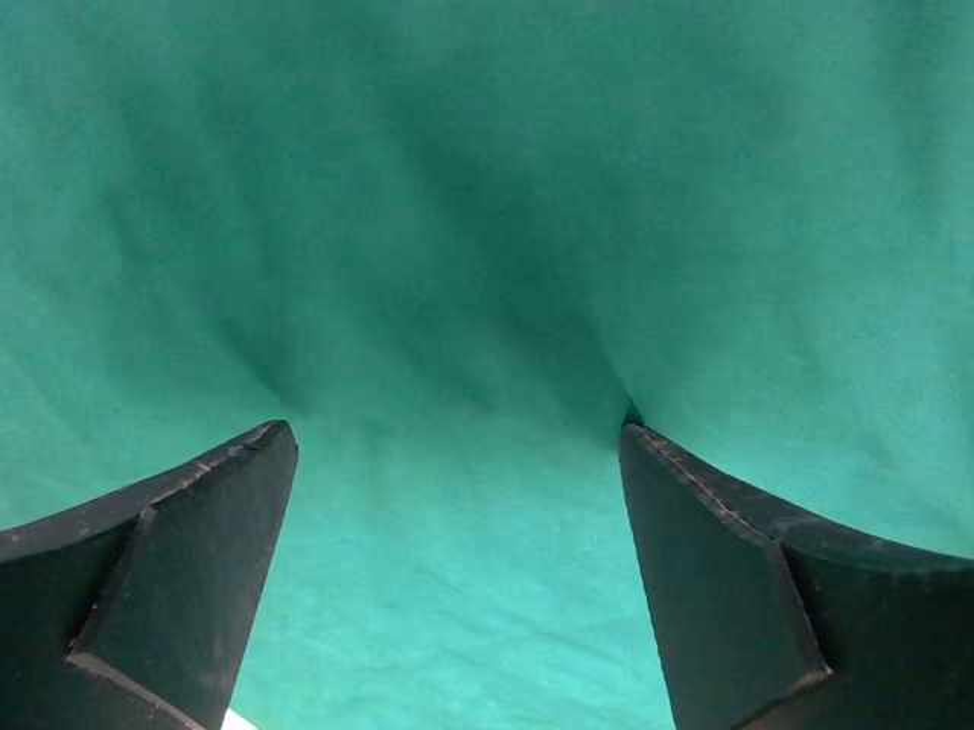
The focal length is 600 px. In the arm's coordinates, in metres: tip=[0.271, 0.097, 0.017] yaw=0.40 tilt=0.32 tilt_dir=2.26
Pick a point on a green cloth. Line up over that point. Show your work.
Green cloth: at (423, 231)
Where the gripper would land: (456, 425)
Error right in the image ≈ -0.005 m
Error up in the image ≈ 0.052 m
Image right, in the arm's axes = (cos(yaw), sin(yaw)) = (cos(0.40), sin(0.40)) = (0.921, 0.389)
Image up, in the arm's axes = (-sin(yaw), cos(yaw)) = (-0.389, 0.921)
Move = error right · image right + error up · image up = -0.005 · (0.921, 0.389) + 0.052 · (-0.389, 0.921) = (-0.025, 0.046) m
New position = tip + move = (0.271, 0.097) + (-0.025, 0.046) = (0.246, 0.143) m
Length of the move = √((-0.025)² + 0.046²) = 0.052 m
Lined up already (within 0.02 m)? 0.052 ≥ 0.02, so no
